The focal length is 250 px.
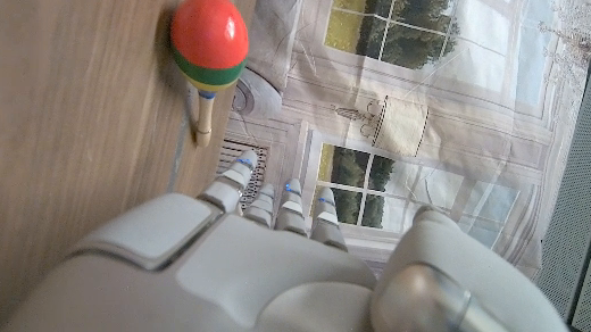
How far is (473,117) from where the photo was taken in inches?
21.82

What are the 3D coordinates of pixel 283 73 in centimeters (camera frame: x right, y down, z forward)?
(-2.4, -18.4, 55.1)

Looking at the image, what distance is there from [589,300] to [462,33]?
126.9 cm

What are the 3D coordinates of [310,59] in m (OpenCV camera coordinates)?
(0.034, -0.210, 0.545)

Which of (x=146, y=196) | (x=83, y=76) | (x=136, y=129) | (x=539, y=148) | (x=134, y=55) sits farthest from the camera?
(x=539, y=148)

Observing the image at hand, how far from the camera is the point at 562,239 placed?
1.091 metres

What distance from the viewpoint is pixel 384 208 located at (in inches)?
24.26

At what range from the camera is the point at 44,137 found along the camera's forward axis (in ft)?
0.364

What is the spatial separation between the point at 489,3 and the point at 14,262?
772 millimetres

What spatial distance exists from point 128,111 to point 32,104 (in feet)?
0.219

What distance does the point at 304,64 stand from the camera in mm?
548

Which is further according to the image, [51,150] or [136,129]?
[136,129]

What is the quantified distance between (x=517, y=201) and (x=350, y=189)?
0.414 m

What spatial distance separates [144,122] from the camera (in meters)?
0.191

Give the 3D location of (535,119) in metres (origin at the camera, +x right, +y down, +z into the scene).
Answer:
(0.574, -0.101, 0.578)

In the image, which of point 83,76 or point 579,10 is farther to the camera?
point 579,10

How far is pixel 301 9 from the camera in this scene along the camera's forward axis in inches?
20.99

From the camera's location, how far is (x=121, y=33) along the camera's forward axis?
0.142 metres

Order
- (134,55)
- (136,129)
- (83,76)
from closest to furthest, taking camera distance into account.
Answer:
(83,76), (134,55), (136,129)

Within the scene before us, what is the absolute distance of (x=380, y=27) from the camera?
1.740ft

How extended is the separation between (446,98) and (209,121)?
516 millimetres

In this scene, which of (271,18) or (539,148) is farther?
(539,148)

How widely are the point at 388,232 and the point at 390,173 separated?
0.458ft
